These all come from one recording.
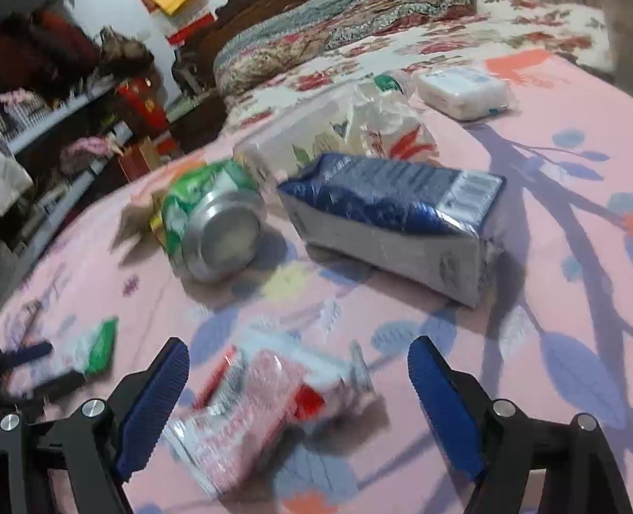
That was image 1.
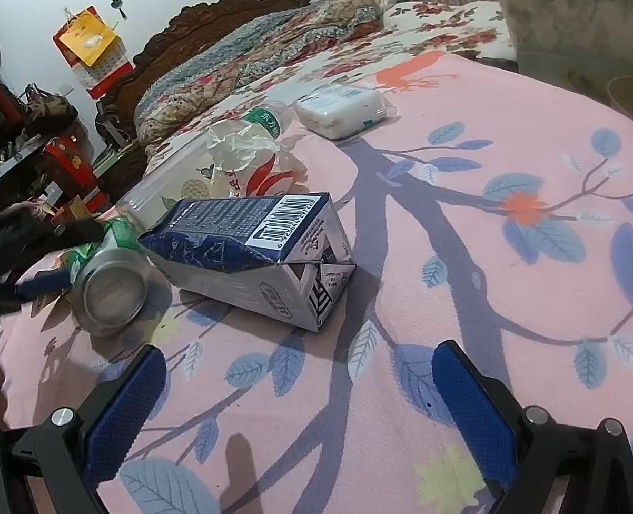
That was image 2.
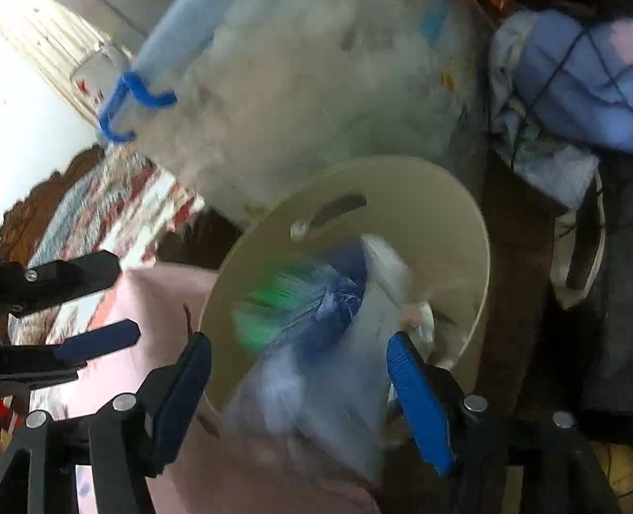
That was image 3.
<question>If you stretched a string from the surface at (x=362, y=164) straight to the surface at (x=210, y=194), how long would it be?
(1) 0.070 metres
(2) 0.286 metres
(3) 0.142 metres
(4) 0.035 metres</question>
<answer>(2)</answer>
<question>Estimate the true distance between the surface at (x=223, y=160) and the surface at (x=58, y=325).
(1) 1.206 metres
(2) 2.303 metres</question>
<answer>(1)</answer>
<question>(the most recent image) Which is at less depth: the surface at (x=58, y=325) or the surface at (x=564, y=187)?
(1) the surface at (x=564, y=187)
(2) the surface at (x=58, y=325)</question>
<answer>(1)</answer>
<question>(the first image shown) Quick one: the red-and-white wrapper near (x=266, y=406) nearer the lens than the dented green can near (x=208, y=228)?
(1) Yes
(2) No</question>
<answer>(1)</answer>
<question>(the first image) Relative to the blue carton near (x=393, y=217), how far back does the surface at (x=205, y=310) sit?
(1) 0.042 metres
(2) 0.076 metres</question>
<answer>(2)</answer>
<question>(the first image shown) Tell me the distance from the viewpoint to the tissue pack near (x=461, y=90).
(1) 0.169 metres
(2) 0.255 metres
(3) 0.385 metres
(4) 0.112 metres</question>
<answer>(2)</answer>
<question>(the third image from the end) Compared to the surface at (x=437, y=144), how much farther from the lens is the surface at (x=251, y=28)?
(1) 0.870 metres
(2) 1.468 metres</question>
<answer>(2)</answer>
